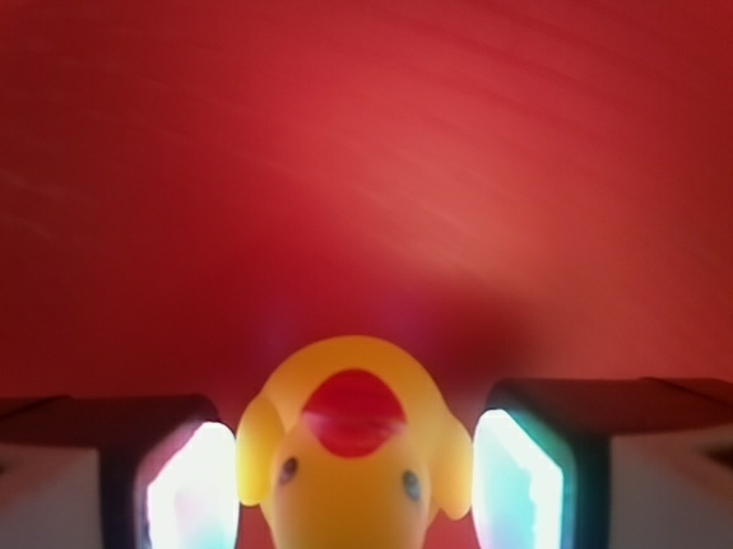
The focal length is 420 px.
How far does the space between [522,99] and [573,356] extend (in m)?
0.061

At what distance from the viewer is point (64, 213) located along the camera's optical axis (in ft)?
0.271

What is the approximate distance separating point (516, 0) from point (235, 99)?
0.066m

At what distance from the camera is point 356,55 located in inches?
3.43

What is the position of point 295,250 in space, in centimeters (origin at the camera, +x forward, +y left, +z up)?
(9.0, 1.5, 0.5)

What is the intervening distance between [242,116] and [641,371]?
113 mm

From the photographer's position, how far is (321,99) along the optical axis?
0.087 meters

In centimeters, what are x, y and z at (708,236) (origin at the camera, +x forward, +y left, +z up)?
(10.5, -8.7, 1.0)

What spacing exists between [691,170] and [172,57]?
0.123 metres

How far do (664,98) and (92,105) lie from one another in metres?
0.130

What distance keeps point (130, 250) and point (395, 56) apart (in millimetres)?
70

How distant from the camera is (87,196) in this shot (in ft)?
0.272

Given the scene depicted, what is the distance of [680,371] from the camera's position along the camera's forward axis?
10.8 cm

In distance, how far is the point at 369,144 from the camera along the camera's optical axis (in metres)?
0.090

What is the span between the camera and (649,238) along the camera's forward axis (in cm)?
10.2

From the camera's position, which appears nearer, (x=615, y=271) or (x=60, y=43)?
(x=60, y=43)

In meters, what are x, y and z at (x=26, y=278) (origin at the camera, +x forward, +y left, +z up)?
(0.083, 0.074, -0.001)

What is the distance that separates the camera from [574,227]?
0.325 ft

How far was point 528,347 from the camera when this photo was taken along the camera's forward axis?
10.1 centimetres
